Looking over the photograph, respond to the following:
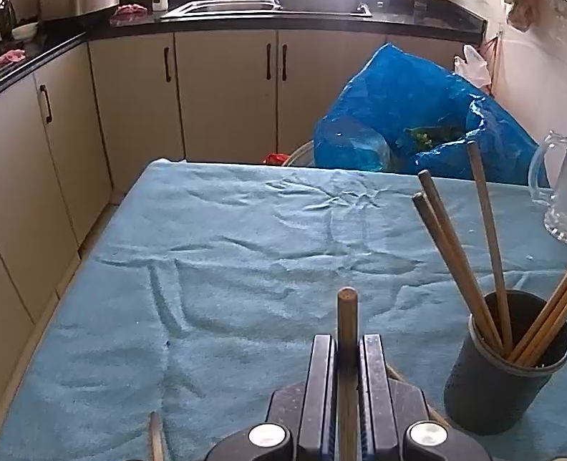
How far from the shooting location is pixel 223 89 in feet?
5.026

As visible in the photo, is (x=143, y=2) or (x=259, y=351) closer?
(x=259, y=351)

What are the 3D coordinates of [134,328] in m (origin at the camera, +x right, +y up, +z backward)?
(-0.150, -0.095, -0.413)

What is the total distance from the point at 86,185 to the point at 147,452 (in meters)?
1.490

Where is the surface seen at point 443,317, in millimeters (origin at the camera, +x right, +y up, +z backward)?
(162, -89, -421)

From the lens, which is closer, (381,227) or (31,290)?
(381,227)

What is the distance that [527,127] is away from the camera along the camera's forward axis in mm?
1007

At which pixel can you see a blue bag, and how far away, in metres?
(417, 121), 0.877 metres

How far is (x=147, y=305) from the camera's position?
0.437 meters

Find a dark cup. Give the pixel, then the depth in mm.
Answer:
(507, 376), 262 mm

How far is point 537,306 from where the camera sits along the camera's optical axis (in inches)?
11.94

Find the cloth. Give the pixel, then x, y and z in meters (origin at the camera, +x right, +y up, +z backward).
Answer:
[101,399], at (-0.165, -0.146, -0.344)

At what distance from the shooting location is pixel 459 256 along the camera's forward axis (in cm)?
26.2

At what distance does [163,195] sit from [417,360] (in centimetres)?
40.0

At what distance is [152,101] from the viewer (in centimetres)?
157.9

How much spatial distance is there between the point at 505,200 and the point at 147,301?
20.17 inches

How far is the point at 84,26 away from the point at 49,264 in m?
0.870

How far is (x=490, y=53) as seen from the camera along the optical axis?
124.7cm

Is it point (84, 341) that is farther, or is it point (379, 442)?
point (84, 341)

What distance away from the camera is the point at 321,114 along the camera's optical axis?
5.118 ft
